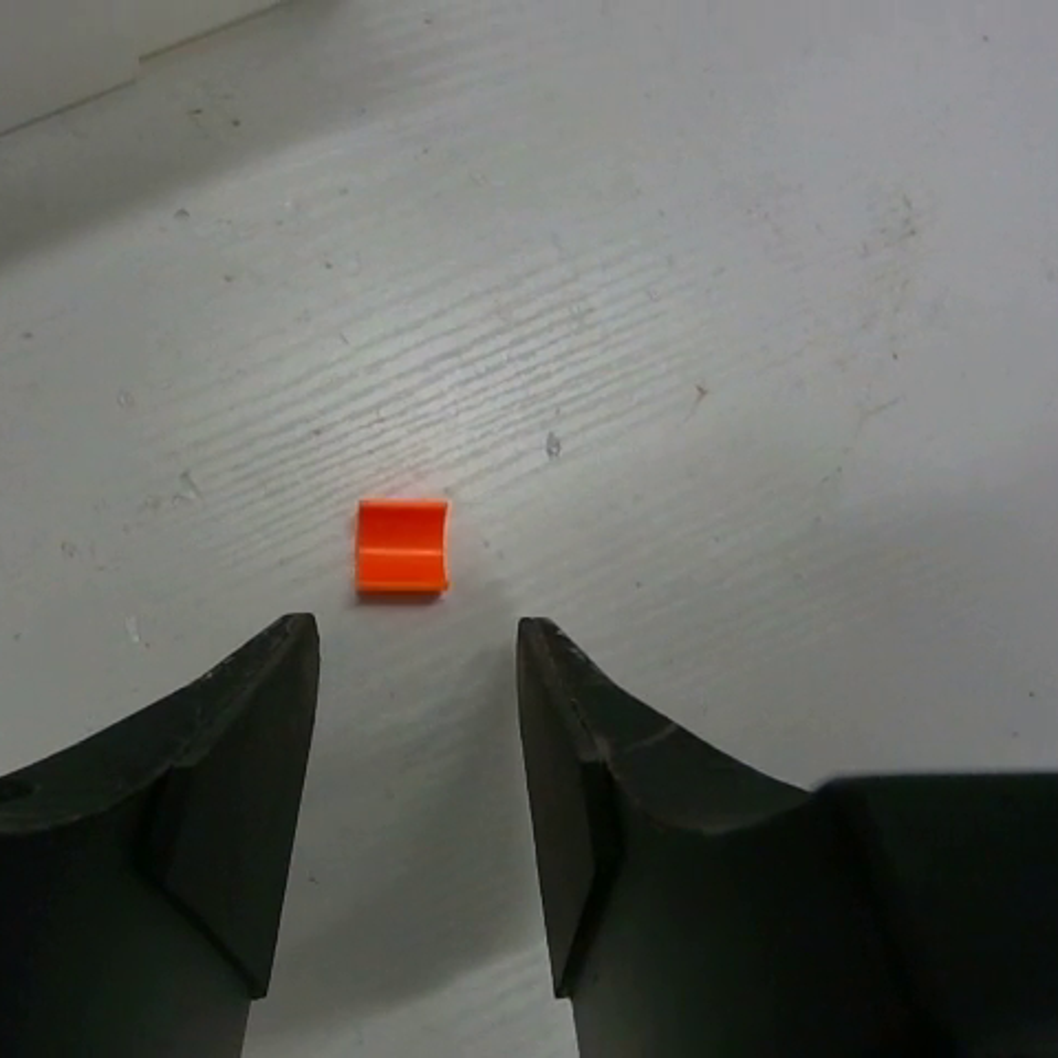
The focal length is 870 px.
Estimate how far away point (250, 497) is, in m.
0.157
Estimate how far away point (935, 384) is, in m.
0.180
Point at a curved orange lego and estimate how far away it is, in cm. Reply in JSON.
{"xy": [400, 556], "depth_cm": 15.5}
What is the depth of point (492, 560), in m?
0.162
